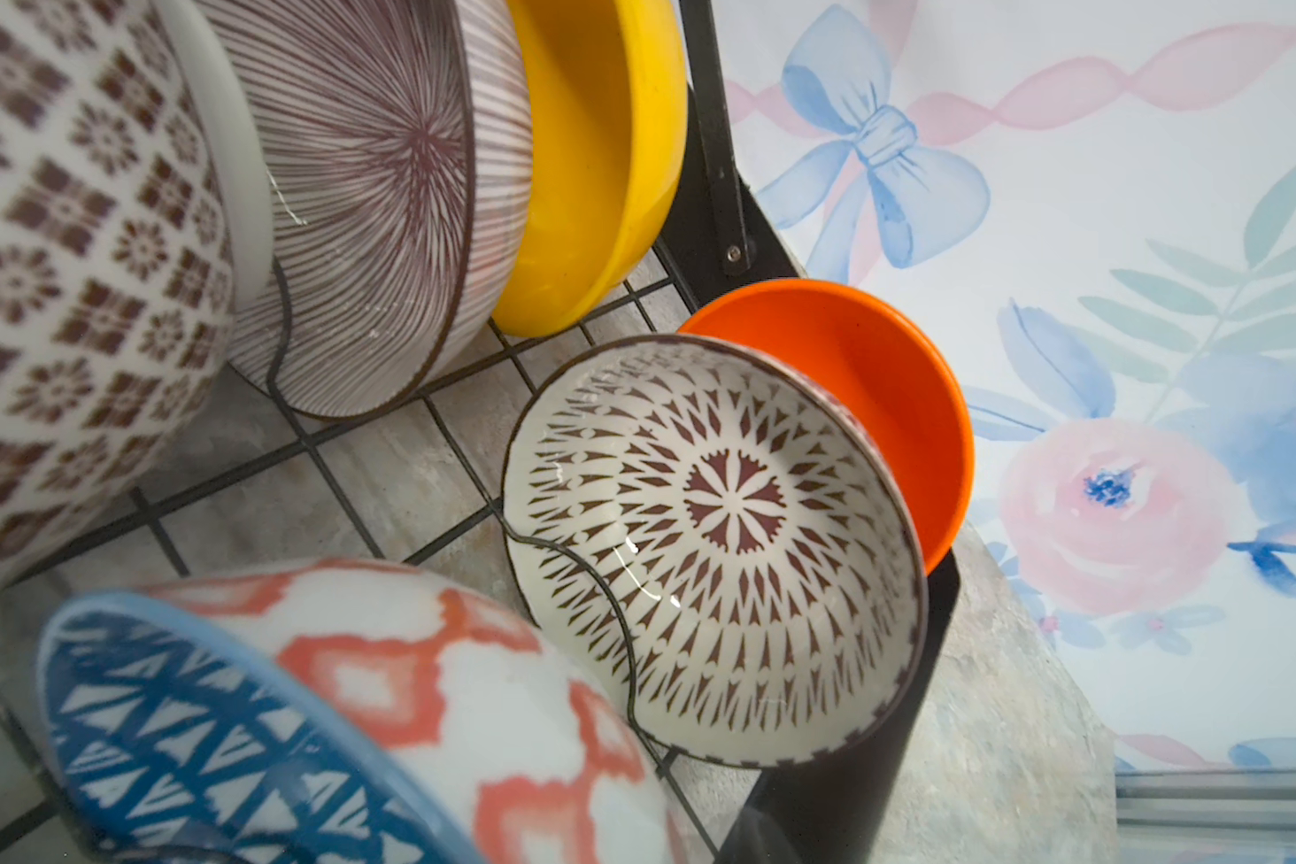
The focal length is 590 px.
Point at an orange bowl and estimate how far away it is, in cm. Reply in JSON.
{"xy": [882, 390], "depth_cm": 19.6}
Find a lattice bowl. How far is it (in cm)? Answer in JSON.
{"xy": [724, 545], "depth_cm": 18.9}
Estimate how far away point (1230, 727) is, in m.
0.426
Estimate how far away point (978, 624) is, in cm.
39.4
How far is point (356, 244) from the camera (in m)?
0.170
